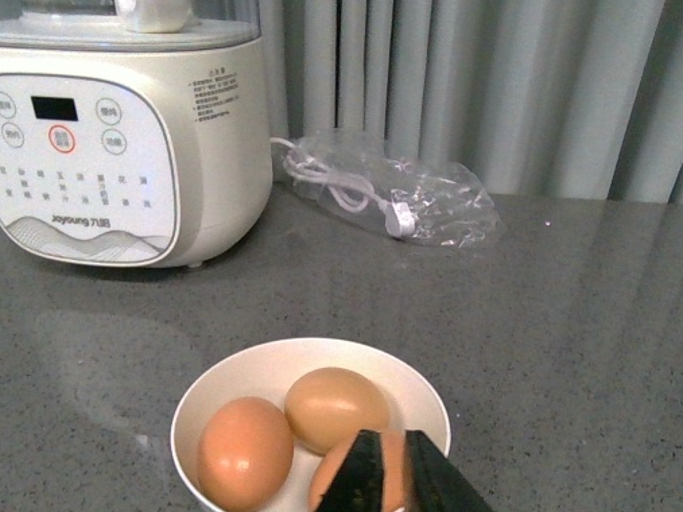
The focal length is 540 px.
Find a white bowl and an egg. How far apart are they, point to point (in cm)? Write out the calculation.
White bowl: at (262, 371), depth: about 27.4 cm
Egg: at (247, 439), depth: about 22.8 cm
Gap across the image: about 2.5 cm
Depth gap = 27.4 - 22.8 = 4.6 cm
Distance = sqrt(gap across the image^2 + depth gap^2) = sqrt(2.5^2 + 4.6^2) = 5.2 cm
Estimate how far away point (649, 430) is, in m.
0.299
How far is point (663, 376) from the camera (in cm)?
34.3
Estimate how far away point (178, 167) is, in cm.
36.4
